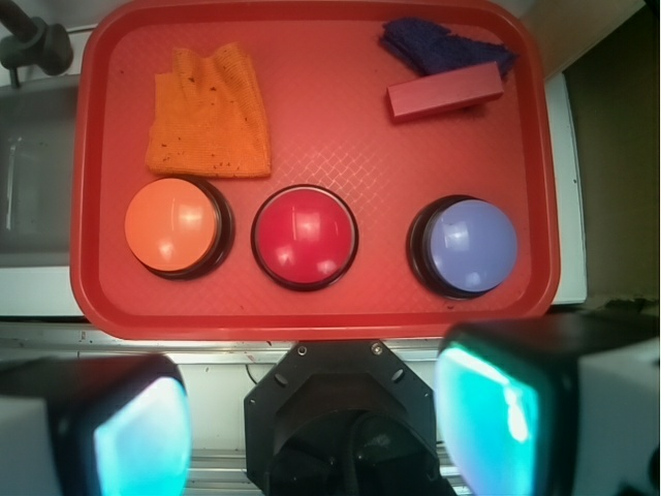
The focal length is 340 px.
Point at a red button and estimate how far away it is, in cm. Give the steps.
Position in the image: (305, 235)
Edges: (268, 200), (342, 274)
Size in the image = √((342 − 268)² + (274 − 200)²) = 105 px
True size ≈ 8.2 cm
Distance = focal length × true size ÷ size in the image = 340 × 8.2 ÷ 105 = 26.6 cm
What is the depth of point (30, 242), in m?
0.307
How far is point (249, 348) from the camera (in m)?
0.295
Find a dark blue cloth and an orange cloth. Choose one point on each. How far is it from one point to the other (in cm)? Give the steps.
Dark blue cloth: pixel (444, 47), depth ≈ 29.3 cm
Orange cloth: pixel (210, 115), depth ≈ 29.3 cm
Difference in the image plane ≈ 21.7 cm
Depth difference = 29.3 − 29.3 = 0.0 cm
Straight-line distance = √(difference in the image plane² + depth difference²) = √(21.7² + 0.0²) = 21.7 cm
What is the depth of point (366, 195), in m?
0.300
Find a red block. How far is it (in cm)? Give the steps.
Position in the image: (446, 92)
Edges: (391, 104), (501, 79)
Size in the image = √((501 − 391)² + (104 − 79)²) = 113 px
True size ≈ 9.8 cm
Distance = focal length × true size ÷ size in the image = 340 × 9.8 ÷ 113 = 29.5 cm
